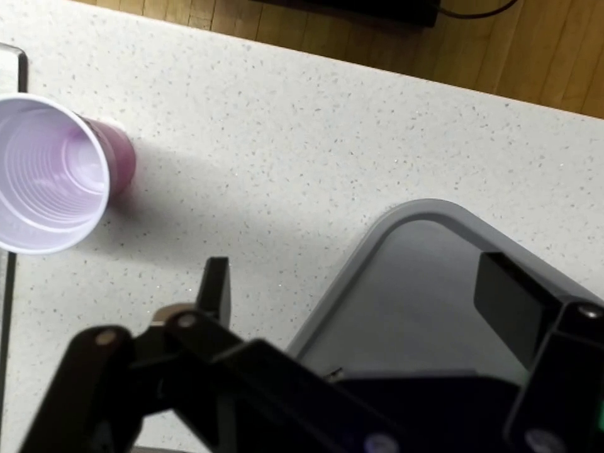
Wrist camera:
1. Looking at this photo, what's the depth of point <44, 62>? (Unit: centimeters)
The distance from the camera to point <44, 62> is 34.4 cm.
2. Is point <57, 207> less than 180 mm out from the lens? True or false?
False.
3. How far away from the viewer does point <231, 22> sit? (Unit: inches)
From where the picture was taken, point <231, 22> is about 45.6 in away.
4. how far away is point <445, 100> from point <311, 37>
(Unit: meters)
The straight-line distance between point <311, 37> and point <445, 100> is 0.897 m.
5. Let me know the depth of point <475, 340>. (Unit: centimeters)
Looking through the camera, point <475, 340> is about 42.7 cm away.
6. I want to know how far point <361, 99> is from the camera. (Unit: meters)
Point <361, 99> lies at roughly 0.371 m from the camera.
